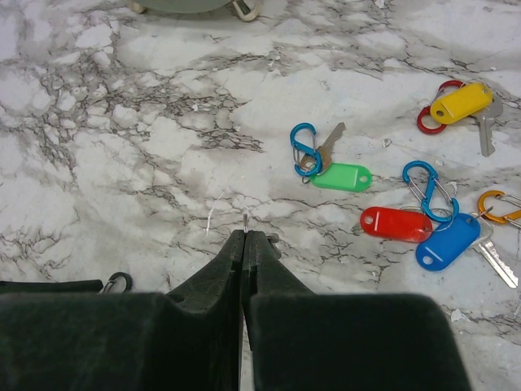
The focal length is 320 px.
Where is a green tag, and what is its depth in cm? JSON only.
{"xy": [340, 177], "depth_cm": 25.4}
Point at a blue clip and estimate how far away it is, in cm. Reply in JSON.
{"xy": [424, 199], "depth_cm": 22.8}
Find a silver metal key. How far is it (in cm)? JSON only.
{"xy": [487, 116], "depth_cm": 24.2}
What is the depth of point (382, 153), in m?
0.254
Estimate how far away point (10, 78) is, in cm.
42.0
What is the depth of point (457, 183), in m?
0.232
